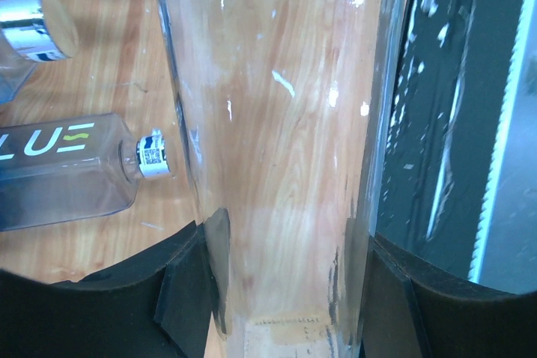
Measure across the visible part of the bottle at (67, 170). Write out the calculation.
Actual span ≈ 7.5 cm
Endpoints: (60, 121), (74, 219)
Span in pixels = √((74 - 60)² + (219 - 121)²) = 99 px
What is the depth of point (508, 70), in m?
0.34
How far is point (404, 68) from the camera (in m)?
0.34
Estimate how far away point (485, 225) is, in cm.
34.8
